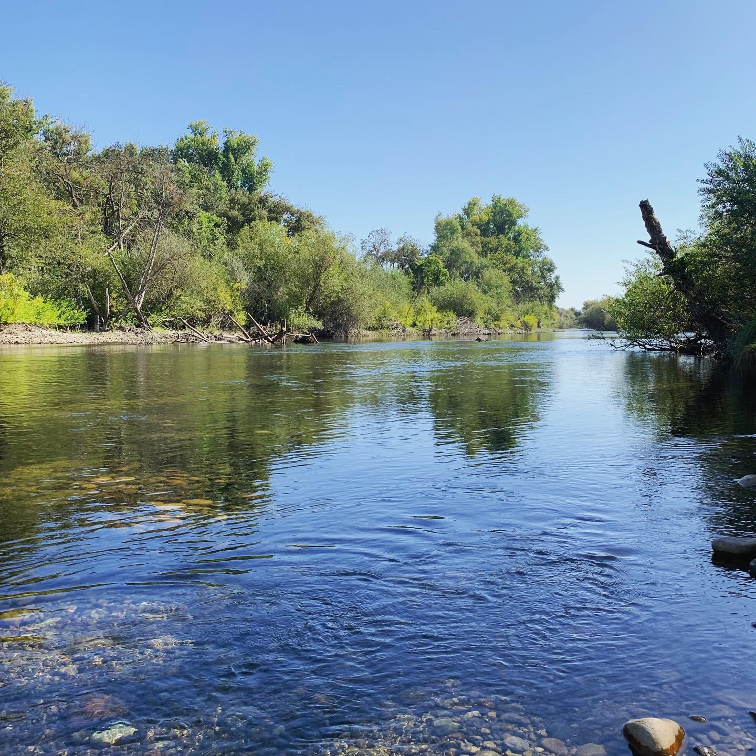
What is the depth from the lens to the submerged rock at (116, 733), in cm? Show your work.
Edge pixels: (95, 741), (132, 726)
Actual span across the view ≈ 23.9 cm
Span in the image = sqrt((132 - 95)^2 + (741 - 726)^2) = 40 px
Focal length ≈ 680 px
Depth = focal length * actual span / span in the image = 680 * 23.9 / 40 = 406.3 cm
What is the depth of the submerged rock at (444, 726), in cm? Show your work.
Edge pixels: (432, 726), (460, 726)
Actual span across the view ≈ 17.3 cm
Span in the image = 460 - 432 = 28 px
Depth = focal length * actual span / span in the image = 680 * 17.3 / 28 = 420.1 cm
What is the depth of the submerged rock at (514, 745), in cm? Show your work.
Edge pixels: (503, 741), (529, 748)
Actual span across the view ≈ 16.3 cm
Span in the image = sqrt((529 - 503)^2 + (748 - 741)^2) = 27 px
Depth = focal length * actual span / span in the image = 680 * 16.3 / 27 = 410.5 cm
